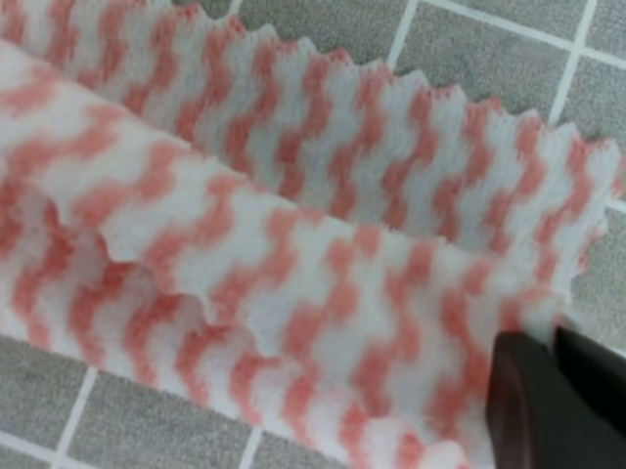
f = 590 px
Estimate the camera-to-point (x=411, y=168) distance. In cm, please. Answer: 16.6
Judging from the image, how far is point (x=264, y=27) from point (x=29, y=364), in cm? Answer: 11.5
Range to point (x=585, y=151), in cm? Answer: 16.5
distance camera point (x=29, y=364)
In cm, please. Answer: 16.5
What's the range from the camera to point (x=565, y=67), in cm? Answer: 16.8
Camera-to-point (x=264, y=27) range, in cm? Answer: 17.2
